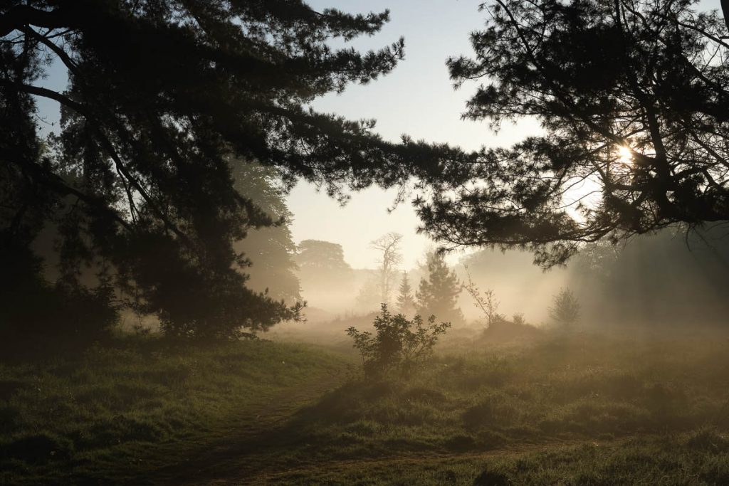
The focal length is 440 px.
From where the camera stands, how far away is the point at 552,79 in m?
7.89

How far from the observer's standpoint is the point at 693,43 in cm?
759

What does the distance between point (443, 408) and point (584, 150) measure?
5961 mm

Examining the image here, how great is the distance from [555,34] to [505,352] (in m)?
12.3

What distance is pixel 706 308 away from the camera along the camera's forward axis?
35.5m

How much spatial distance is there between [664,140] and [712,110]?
1.11 metres

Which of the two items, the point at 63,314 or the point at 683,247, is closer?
the point at 63,314

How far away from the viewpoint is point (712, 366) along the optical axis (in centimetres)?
1272

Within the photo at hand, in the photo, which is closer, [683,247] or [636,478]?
[636,478]

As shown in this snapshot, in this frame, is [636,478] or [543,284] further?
[543,284]

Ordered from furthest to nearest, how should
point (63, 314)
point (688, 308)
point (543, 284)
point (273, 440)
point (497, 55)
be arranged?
1. point (543, 284)
2. point (688, 308)
3. point (63, 314)
4. point (497, 55)
5. point (273, 440)

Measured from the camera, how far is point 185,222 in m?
12.1

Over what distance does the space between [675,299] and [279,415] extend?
41.0 m

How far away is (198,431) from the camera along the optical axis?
25.7 ft

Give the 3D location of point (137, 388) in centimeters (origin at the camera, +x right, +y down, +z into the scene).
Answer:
(-489, 313, 938)

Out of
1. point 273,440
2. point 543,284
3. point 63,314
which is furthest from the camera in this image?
point 543,284

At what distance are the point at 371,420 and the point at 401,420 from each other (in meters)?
0.59

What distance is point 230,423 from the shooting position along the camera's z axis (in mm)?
8484

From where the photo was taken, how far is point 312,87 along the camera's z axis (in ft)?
34.2

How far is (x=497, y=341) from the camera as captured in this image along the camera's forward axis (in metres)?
22.2

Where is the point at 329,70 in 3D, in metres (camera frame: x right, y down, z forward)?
(-0.77, -3.84, 9.69)

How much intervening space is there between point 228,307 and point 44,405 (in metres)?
4.35

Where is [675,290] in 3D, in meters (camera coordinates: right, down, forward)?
(27.41, 4.20, 38.41)
